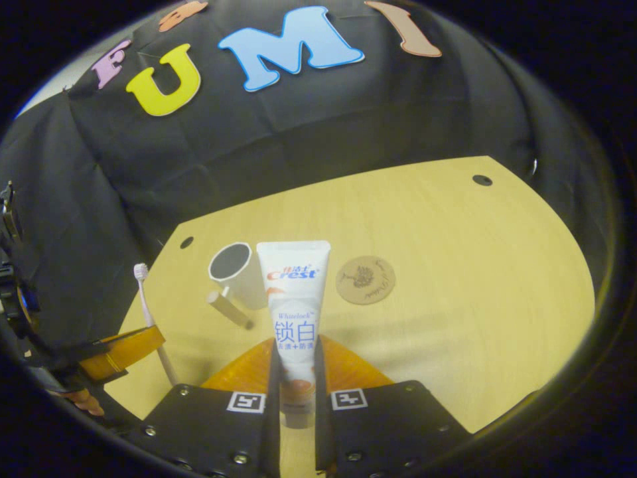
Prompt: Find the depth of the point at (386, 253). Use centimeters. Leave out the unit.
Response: 35.6

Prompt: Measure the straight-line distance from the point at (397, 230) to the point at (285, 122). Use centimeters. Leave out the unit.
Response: 45.6

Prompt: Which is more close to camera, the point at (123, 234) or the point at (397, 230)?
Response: point at (397, 230)

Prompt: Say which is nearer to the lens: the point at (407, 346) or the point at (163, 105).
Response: point at (407, 346)

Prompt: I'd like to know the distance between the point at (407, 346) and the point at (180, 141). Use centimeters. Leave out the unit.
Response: 85.7

